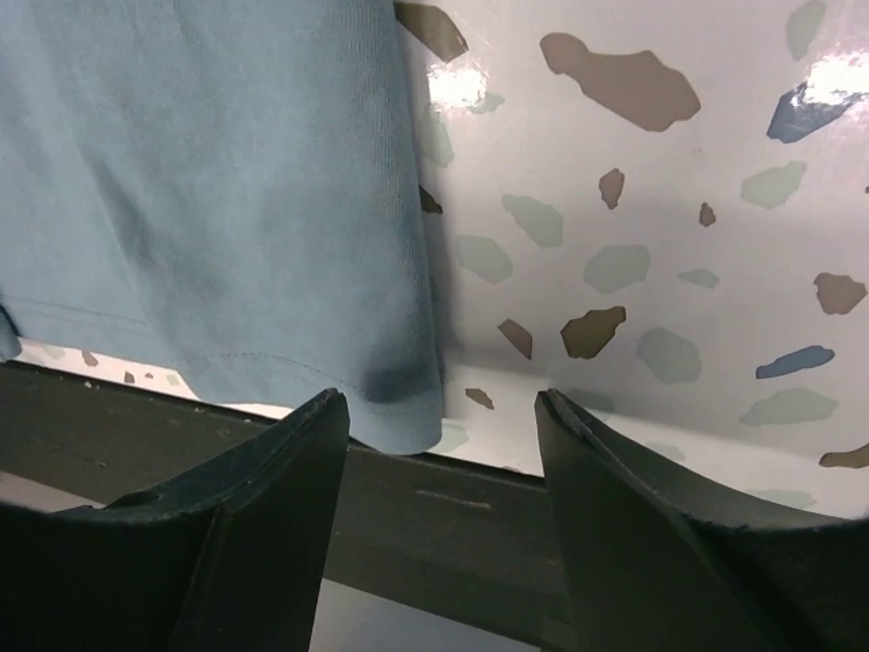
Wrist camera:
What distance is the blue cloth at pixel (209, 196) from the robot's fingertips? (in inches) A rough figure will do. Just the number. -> 3
